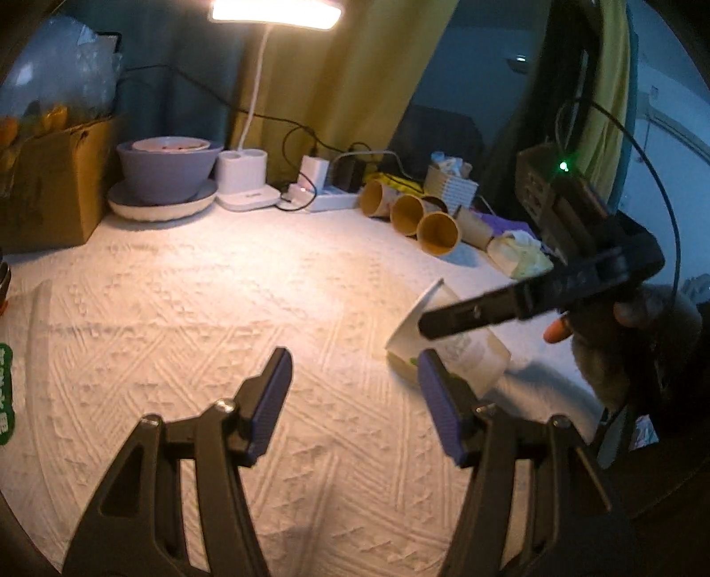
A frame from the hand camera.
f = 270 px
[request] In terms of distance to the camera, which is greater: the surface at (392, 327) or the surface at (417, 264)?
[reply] The surface at (417, 264)
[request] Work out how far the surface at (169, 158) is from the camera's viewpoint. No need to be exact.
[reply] 24 cm
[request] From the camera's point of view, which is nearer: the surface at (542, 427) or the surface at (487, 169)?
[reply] The surface at (542, 427)
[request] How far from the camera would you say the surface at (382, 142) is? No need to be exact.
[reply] 50 cm
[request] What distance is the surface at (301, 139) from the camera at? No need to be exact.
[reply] 42 cm
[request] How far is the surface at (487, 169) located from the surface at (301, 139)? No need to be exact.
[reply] 88 cm
